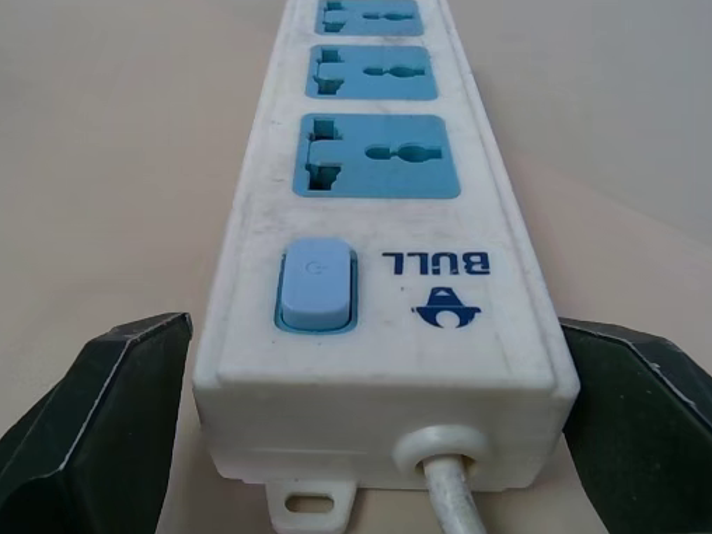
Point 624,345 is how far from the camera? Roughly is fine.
8 centimetres

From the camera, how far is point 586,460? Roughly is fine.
9 centimetres

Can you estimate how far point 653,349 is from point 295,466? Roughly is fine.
6 centimetres

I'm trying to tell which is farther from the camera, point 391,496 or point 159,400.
Point 391,496

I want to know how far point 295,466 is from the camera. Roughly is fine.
9 centimetres

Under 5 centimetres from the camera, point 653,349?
Nope

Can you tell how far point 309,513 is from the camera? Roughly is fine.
9 centimetres

